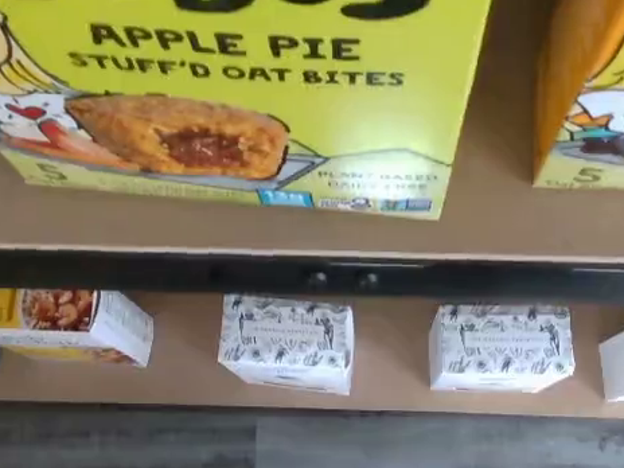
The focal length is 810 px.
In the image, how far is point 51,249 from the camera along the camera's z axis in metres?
0.30

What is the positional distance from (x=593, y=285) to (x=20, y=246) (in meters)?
0.22

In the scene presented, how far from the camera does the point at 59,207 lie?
12.04 inches

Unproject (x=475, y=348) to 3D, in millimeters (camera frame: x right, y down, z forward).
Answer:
(151, 106, 736)

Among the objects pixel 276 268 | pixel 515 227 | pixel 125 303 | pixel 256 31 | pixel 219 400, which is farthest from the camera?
pixel 219 400

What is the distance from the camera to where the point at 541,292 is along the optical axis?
1.074ft

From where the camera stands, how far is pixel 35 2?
195 mm

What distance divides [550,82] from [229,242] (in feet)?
0.41

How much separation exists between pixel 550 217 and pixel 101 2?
0.17 meters

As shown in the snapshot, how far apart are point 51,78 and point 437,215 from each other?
0.444 feet

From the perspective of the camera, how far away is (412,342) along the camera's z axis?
3.019 feet

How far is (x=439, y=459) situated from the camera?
949 millimetres

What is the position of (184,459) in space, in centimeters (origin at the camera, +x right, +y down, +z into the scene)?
(-15.3, 27.2, 97.4)

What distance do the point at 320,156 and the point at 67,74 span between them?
0.247ft

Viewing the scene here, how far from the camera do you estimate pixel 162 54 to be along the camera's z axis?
20.7cm

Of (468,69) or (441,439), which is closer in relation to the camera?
(468,69)

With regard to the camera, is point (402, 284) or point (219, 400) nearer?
point (402, 284)

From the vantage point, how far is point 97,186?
0.977 feet

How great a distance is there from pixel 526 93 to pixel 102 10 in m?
0.17

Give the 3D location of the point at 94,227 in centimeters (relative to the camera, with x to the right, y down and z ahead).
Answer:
(-7.9, -0.2, 30.3)

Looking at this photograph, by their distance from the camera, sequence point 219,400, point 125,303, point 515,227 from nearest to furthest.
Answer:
point 515,227
point 125,303
point 219,400

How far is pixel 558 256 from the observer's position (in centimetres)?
28.6

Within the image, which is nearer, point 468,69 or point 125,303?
point 468,69
